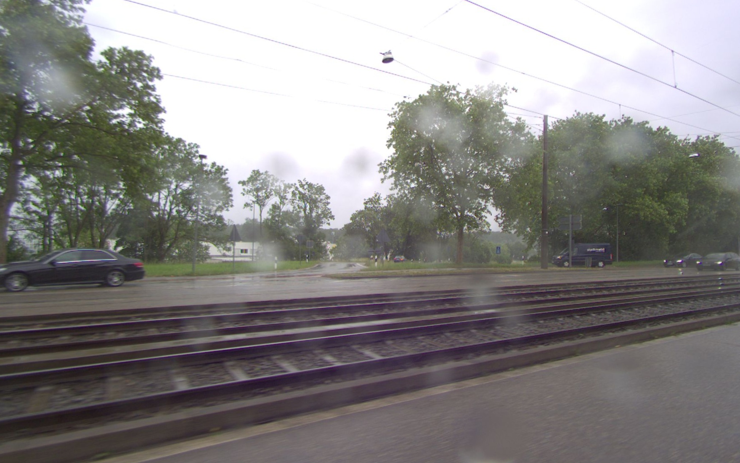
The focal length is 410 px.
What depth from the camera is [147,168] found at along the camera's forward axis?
21130mm

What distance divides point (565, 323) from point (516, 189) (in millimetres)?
27741

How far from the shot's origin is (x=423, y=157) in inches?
1263

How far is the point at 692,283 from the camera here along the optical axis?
1701 centimetres

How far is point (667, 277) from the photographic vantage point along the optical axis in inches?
754

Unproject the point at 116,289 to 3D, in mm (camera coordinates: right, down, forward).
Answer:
(-8108, 1791, 13221)

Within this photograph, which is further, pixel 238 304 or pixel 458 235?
pixel 458 235

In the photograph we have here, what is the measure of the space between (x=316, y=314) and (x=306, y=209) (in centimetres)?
6705

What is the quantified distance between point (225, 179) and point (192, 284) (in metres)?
35.0

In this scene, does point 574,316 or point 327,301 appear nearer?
point 574,316

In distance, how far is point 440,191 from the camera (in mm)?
31435

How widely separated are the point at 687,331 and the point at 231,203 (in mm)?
48696

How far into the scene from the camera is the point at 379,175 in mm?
36960

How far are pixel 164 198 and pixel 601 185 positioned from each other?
50.0 meters

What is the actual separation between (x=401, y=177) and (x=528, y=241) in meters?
28.6

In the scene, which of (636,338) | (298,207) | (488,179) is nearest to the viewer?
(636,338)

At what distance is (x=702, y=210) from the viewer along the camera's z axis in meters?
52.8

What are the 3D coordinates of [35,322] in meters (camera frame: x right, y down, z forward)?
(-6.15, 1.61, 7.58)

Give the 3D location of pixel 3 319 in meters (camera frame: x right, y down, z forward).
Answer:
(-6.58, 1.52, 7.43)

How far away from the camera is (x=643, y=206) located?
143 ft

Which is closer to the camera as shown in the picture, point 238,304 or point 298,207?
point 238,304

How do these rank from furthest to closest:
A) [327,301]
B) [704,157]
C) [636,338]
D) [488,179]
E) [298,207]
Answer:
[298,207] > [704,157] > [488,179] > [327,301] > [636,338]

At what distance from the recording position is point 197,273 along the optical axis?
2281cm
